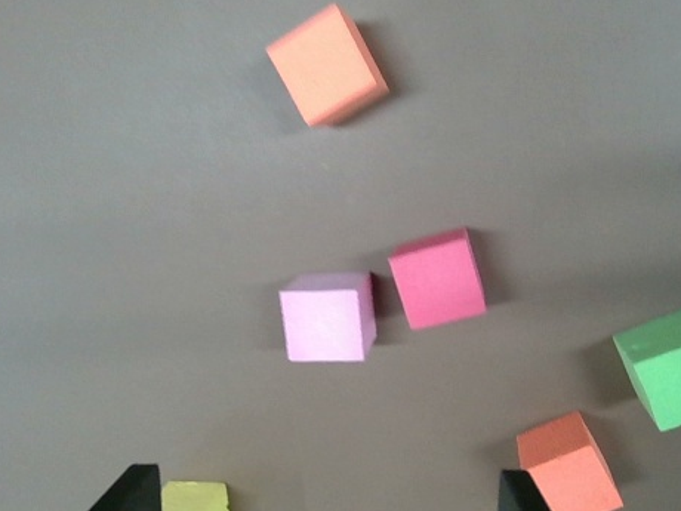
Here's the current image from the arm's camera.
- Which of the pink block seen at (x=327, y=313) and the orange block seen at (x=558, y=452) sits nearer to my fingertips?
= pink block
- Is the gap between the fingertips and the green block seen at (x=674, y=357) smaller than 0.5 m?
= yes
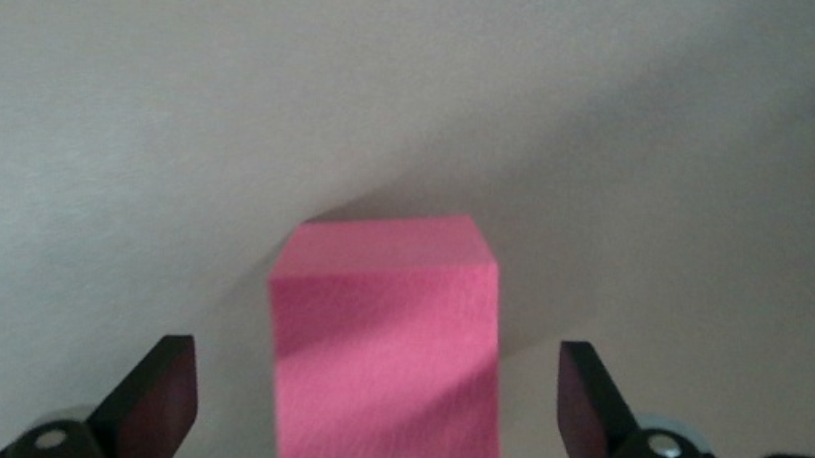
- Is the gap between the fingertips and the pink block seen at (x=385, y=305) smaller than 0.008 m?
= no
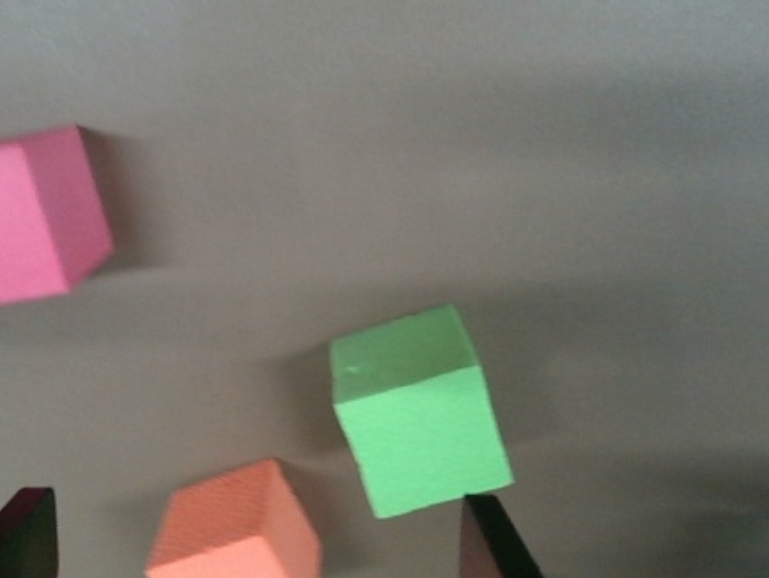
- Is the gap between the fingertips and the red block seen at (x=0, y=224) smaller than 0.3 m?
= yes
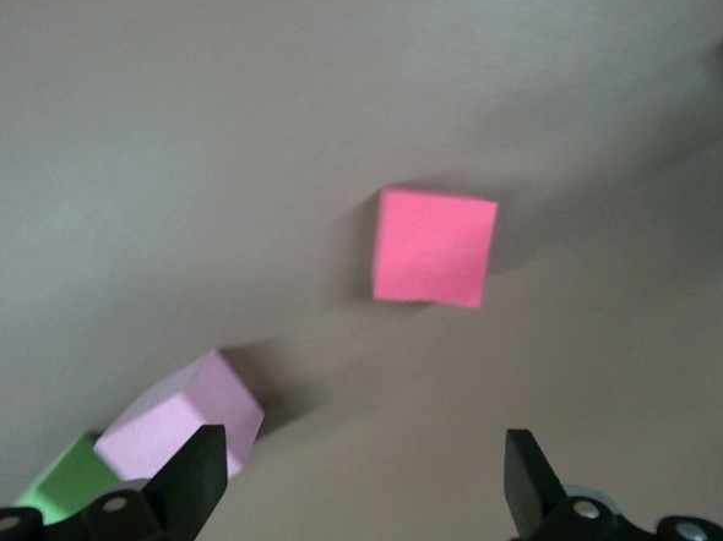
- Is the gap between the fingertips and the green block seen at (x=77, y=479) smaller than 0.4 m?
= yes
